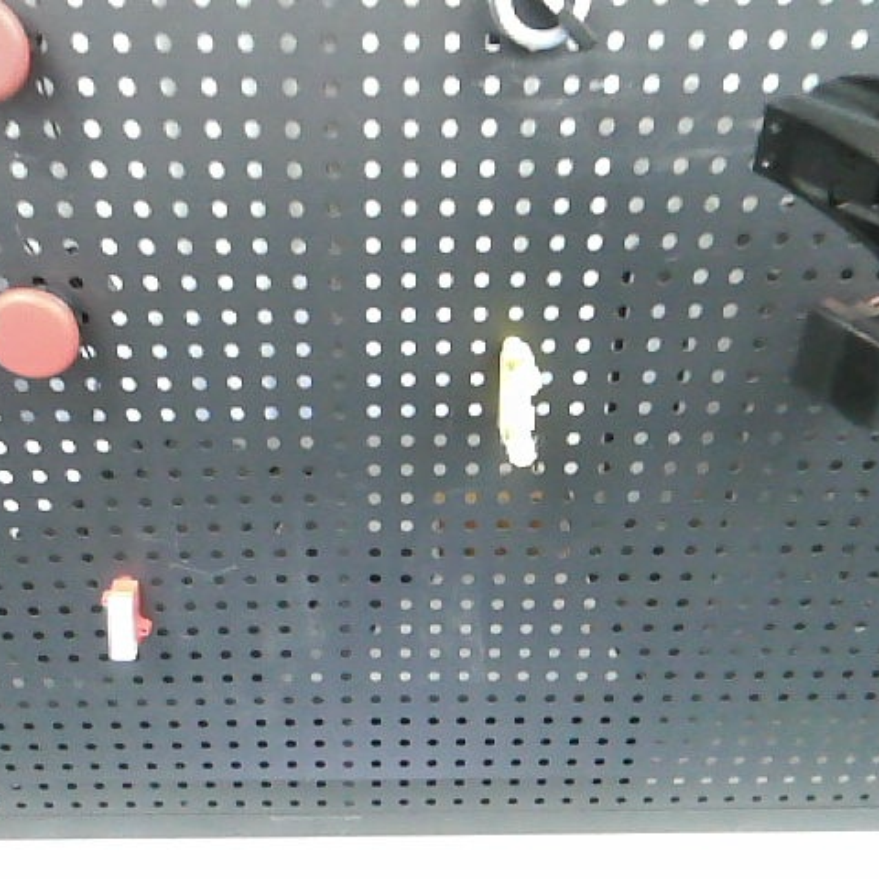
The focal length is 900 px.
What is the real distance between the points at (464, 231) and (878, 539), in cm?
26.5
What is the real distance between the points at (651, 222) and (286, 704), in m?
0.311
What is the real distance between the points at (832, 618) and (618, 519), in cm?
13.4
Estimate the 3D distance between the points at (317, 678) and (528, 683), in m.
0.114
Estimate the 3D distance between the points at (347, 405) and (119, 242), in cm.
12.2
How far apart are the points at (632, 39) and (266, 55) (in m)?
0.143
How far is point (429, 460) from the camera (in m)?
0.431
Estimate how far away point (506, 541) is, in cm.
44.9
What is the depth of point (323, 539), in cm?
45.0
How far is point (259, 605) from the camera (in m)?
0.466
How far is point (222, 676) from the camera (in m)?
0.486
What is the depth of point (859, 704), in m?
0.499
